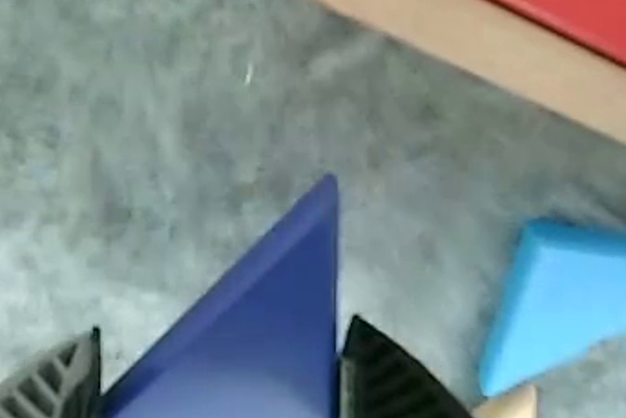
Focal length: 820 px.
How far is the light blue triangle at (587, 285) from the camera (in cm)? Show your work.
True size ≈ 2.3 cm
Edges: (555, 221), (613, 335)
Size in the image = sqrt((613 - 555)^2 + (335 - 221)^2) = 128 px
Depth = focal length * true size / size in the image = 820 * 2.3 / 128 = 14.7 cm
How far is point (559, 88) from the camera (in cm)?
12.5
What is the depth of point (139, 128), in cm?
13.6
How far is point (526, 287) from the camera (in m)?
0.142
